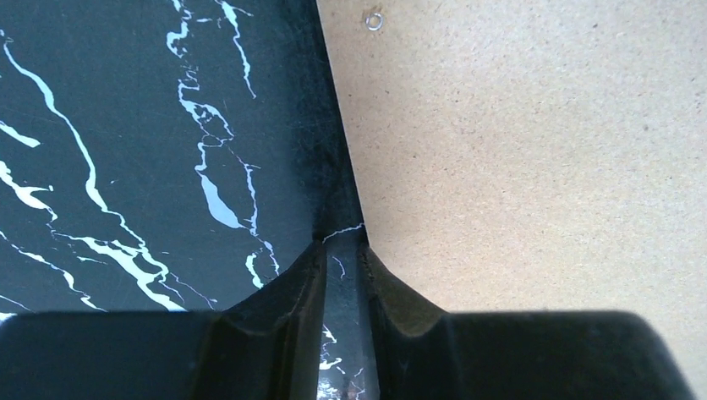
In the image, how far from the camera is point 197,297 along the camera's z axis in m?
0.174

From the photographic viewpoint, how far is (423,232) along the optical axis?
0.464ft

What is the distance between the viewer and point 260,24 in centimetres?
9.1

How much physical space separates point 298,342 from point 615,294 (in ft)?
0.550

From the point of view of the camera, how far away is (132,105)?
4.17 inches

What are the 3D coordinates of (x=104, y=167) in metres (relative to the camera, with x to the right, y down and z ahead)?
(-0.084, -0.011, 0.121)

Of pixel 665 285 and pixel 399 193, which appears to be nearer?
pixel 399 193

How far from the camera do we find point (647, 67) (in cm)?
9.8

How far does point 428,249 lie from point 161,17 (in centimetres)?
11.8

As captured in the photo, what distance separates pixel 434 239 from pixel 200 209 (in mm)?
90

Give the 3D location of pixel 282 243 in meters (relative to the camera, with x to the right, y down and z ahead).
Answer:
(-0.029, 0.017, 0.147)

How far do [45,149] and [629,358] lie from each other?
0.153m

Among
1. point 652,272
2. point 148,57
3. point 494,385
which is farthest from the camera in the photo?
point 652,272

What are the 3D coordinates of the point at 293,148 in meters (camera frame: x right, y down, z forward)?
(-0.019, -0.016, 0.116)

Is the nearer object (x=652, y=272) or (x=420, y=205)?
(x=420, y=205)

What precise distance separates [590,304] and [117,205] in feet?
0.687

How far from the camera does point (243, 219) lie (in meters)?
0.138

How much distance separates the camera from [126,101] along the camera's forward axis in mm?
105

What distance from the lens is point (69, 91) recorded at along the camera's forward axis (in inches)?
4.04

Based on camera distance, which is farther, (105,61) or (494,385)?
(105,61)

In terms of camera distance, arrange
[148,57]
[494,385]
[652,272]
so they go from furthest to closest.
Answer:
[652,272]
[148,57]
[494,385]

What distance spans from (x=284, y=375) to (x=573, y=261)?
0.141 meters

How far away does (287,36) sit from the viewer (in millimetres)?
93
